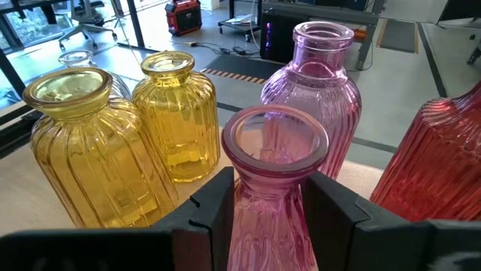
Right or left: which way would the red vase at [440, 157] need to move to be horizontally centred in the frame?
left
If the robot picked up the red vase at [440, 157], would it need to carry it left or right to reach the pink vase at [272, 197]?
left
